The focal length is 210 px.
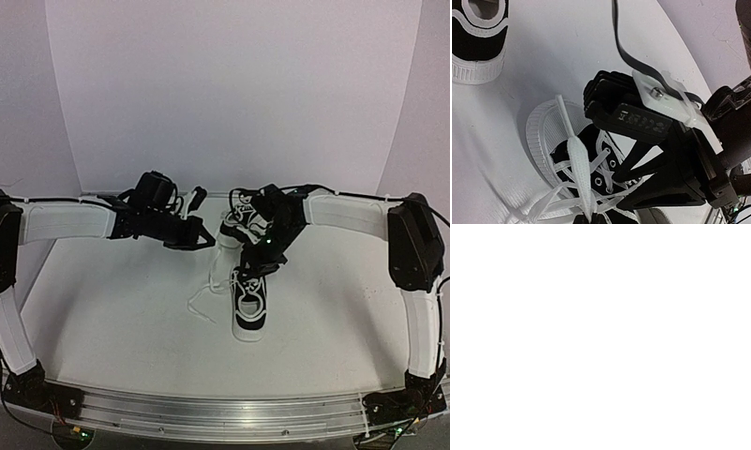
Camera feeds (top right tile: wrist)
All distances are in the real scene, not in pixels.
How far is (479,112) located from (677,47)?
504 millimetres

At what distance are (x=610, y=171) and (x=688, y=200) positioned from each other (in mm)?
97

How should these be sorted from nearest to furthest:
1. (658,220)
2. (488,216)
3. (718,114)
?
(718,114), (488,216), (658,220)

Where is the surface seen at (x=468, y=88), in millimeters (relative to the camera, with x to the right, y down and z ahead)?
(-148, -27, 206)

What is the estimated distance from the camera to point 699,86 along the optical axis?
1.795ft

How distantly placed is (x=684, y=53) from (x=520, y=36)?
1.482 feet

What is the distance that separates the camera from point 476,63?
17.4cm

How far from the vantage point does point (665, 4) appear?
0.58 metres

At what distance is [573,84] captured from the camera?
29.5cm

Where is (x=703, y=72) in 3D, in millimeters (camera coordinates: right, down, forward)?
(316, -120, 600)

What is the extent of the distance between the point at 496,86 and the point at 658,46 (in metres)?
0.38

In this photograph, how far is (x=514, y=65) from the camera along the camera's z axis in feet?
0.81

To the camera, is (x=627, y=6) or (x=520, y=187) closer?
(x=520, y=187)

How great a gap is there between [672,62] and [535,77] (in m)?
0.35

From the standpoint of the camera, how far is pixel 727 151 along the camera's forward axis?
0.453 ft

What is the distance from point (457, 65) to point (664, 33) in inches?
19.16

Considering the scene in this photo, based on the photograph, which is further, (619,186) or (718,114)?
(619,186)

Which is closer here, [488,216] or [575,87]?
[488,216]

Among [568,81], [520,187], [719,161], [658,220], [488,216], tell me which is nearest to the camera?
[719,161]

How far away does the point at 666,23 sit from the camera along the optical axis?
547mm

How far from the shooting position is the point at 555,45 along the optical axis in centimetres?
29.6

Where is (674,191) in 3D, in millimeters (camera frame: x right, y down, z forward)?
(55, 58, 143)

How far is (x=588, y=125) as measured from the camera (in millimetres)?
243
